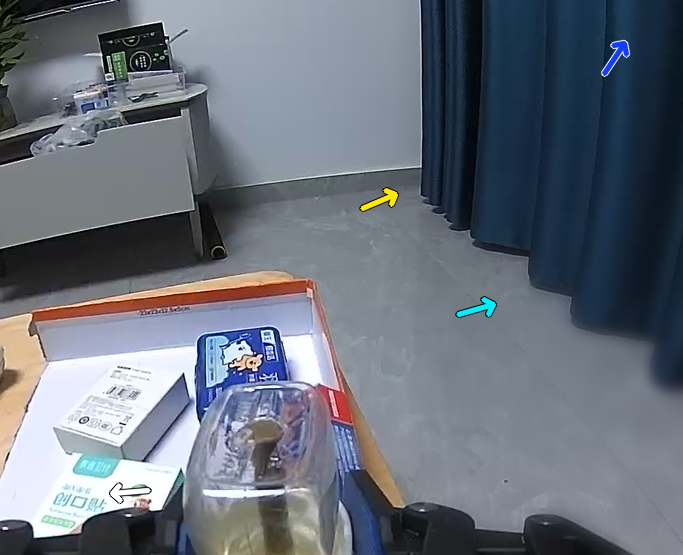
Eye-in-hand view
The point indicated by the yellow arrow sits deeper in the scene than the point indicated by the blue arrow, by 1.02 metres.
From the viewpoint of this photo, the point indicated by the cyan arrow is 1.28 metres away.
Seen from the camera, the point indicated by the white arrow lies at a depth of 0.26 metres.
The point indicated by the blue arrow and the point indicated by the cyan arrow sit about 0.66 metres from each other.
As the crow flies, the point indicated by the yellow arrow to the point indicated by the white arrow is 1.73 metres.
